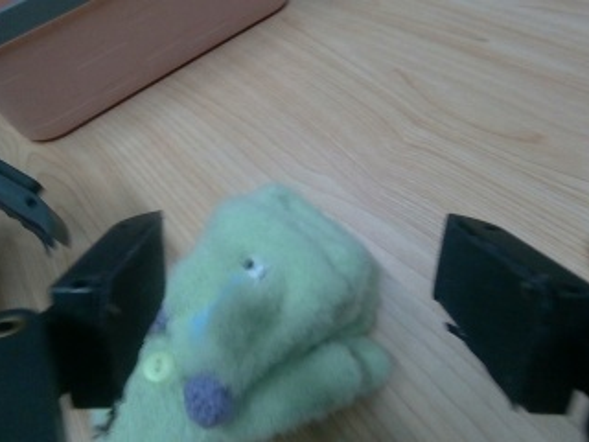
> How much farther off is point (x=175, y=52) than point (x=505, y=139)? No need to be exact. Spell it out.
Seven centimetres.
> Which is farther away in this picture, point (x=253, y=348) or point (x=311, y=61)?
Point (x=311, y=61).
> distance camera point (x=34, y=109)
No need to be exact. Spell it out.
Twenty-five centimetres.
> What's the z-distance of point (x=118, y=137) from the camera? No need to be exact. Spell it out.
Twenty-seven centimetres.
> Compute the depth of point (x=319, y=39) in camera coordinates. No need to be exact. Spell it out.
Thirty centimetres.
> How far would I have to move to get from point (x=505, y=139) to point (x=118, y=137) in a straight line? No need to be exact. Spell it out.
Twenty-four centimetres.
